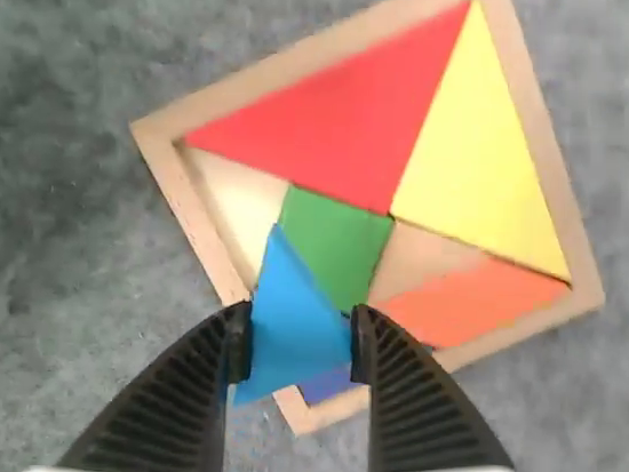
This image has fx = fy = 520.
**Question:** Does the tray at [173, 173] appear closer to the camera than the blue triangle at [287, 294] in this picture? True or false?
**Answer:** False.

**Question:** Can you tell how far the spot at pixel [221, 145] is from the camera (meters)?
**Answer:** Approximately 0.157 meters.

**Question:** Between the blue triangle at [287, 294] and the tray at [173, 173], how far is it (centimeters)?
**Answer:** roughly 6.1 centimeters

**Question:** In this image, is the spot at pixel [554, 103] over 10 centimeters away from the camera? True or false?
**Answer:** True.

